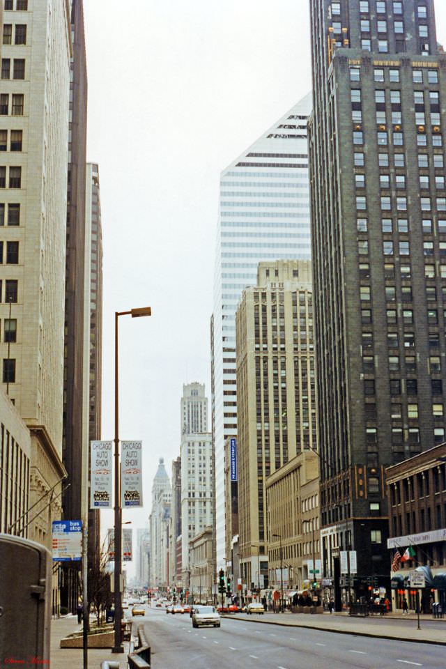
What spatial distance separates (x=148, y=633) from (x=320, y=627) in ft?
39.3

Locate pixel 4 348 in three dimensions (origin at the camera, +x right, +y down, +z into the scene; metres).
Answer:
(-18.32, 1.14, 77.94)

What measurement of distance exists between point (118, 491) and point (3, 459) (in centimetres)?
2543

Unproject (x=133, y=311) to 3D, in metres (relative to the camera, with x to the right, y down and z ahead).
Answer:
(-3.51, -0.89, 36.38)

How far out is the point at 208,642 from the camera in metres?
44.3

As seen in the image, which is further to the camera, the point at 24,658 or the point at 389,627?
the point at 389,627

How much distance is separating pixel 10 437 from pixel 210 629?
18.6 meters

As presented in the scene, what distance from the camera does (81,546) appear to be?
2667 cm

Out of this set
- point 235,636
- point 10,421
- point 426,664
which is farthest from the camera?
point 10,421

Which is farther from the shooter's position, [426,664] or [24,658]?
[426,664]

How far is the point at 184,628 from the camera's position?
219ft

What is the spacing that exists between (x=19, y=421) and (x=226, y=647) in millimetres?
34798

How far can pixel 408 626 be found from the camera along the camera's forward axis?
55.0 meters

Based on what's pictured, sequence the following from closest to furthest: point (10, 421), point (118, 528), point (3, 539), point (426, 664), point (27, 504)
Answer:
1. point (3, 539)
2. point (426, 664)
3. point (118, 528)
4. point (10, 421)
5. point (27, 504)

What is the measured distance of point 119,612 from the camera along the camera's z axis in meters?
34.1

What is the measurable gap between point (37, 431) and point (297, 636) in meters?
37.9

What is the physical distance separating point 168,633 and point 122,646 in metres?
22.8

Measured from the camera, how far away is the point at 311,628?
181 ft

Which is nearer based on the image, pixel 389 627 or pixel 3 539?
pixel 3 539

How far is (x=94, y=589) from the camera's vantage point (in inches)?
3004

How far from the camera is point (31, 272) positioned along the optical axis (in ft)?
261

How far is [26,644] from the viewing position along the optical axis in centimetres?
799

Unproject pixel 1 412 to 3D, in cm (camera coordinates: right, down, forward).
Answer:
(-1379, 488, 5791)
